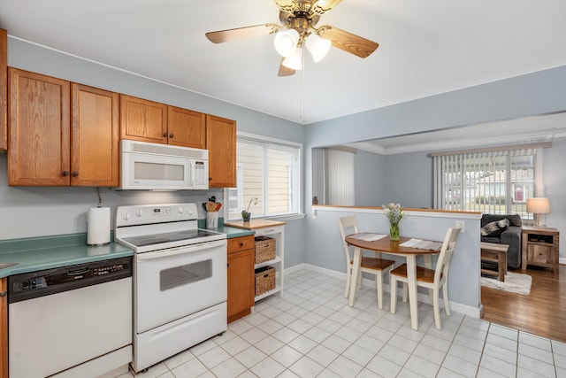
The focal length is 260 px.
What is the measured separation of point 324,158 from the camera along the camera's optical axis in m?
4.61

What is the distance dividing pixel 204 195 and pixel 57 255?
1.49 meters

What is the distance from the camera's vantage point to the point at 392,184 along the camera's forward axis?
6.83 m

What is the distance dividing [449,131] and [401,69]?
3110 mm

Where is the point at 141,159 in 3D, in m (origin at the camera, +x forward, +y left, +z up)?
(2.28, 1.24, 0.26)

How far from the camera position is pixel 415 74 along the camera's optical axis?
2.54 meters

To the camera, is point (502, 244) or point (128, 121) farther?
point (502, 244)

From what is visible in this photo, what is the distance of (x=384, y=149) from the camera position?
265 inches

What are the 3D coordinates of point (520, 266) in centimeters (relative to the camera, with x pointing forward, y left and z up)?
(451, -411, -135)

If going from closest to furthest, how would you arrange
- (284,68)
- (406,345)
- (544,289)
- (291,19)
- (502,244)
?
(291,19), (284,68), (406,345), (544,289), (502,244)

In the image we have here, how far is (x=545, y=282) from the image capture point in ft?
12.4

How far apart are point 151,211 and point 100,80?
1.28 m

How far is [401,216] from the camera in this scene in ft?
10.4

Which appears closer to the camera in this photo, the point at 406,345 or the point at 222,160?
the point at 406,345

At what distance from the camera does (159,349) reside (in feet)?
6.69

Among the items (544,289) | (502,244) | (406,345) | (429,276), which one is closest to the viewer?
(406,345)

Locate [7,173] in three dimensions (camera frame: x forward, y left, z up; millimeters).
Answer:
(1948, 2058, 119)

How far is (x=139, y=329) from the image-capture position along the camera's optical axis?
1946mm

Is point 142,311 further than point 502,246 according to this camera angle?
No

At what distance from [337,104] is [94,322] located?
328 centimetres

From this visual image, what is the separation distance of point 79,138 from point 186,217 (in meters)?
1.16

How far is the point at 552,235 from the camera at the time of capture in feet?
14.0

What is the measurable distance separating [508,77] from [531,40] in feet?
2.25
